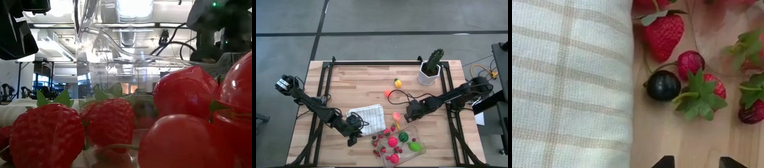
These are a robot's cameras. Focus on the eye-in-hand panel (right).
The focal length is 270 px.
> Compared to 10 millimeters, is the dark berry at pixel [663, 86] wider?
yes
